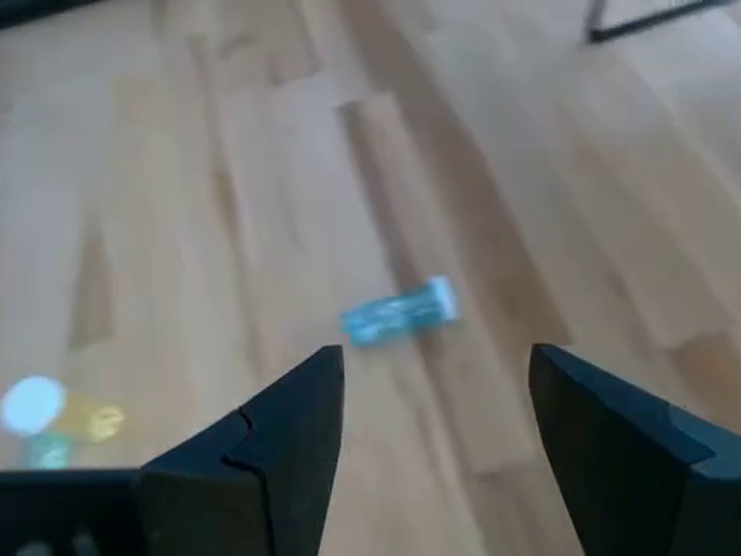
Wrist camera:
**Vertical misalignment, gripper frame, to the white cap near (33, 403): how much and which way?
A: up: 87 millimetres
B: down: 87 millimetres**
B

**How far is the blue bottle near (392, 317) from my fingertips?
A: 88 millimetres
B: 187 millimetres**
B

**Quick check: fingertips to the white cap near (33, 403), along the approach axis, how far?
A: 108 millimetres
B: 59 millimetres
C: 198 millimetres**
A

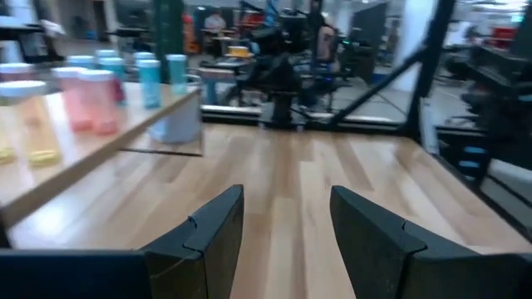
**Vertical misalignment, gripper frame, to the pink bottle near (96, 79): how much and which way?
A: up: 34 millimetres
B: down: 34 millimetres**
A

**How far is the small bottle near (25, 92) from my fingertips?
A: 129 millimetres
B: 206 millimetres**
B

**Quick check: fingertips to the pink bottle near (96, 79), along the approach axis, how far?
A: 254 millimetres
B: 622 millimetres
C: 162 millimetres
D: 397 millimetres**
C

